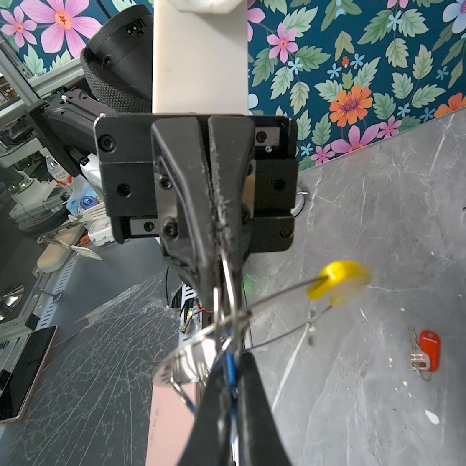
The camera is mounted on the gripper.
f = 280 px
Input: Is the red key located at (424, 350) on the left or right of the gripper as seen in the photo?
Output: Right.
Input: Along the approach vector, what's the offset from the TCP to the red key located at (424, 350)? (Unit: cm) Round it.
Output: Approx. 17 centimeters.
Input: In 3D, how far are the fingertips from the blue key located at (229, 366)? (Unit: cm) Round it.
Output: Approx. 2 centimeters.
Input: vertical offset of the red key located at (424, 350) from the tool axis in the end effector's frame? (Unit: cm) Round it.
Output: 22 centimeters down.
